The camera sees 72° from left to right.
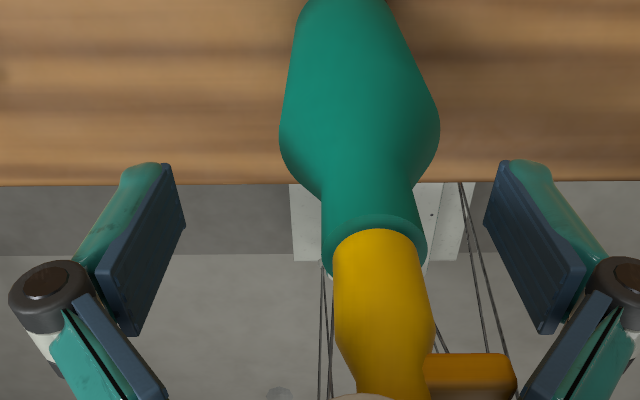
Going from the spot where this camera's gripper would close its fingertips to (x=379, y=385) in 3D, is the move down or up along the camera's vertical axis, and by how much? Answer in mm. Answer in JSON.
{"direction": "down", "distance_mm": 36}

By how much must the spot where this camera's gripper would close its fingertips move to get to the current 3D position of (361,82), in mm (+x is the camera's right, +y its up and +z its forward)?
(9, 36, 5)

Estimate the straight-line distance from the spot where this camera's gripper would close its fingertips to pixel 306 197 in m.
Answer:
1.061

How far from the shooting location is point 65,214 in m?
1.437

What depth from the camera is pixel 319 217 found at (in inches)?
48.82

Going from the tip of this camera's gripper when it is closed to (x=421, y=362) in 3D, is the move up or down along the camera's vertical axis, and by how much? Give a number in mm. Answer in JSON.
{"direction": "down", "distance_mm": 34}

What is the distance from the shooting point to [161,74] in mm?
272

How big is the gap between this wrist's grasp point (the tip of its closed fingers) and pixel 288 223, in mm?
1328

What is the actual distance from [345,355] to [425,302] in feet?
0.067

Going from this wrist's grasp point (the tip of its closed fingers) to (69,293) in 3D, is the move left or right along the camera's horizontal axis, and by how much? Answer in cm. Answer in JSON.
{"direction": "left", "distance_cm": 5.5}

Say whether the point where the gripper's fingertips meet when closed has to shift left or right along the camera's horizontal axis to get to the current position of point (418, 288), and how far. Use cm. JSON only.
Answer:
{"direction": "right", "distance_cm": 1.7}

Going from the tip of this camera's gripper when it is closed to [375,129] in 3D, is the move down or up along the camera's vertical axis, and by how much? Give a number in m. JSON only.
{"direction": "up", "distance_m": 0.019}

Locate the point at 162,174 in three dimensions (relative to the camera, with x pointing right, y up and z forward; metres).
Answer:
(-0.045, 0.007, 0.124)

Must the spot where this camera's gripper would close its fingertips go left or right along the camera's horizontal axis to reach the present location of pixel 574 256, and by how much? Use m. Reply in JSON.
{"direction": "right", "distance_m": 0.052}

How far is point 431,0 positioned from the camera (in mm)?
245

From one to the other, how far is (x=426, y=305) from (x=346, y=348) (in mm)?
19

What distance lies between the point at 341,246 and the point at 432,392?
39 millimetres

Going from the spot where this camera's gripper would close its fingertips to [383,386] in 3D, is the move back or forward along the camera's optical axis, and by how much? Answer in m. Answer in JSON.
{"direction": "back", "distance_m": 0.057}

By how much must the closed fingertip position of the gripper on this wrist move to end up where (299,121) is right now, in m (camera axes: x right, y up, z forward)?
(-0.011, 0.024, 0.011)

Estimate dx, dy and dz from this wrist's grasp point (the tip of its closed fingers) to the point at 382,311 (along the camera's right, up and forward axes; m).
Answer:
(0.008, -0.025, -0.048)
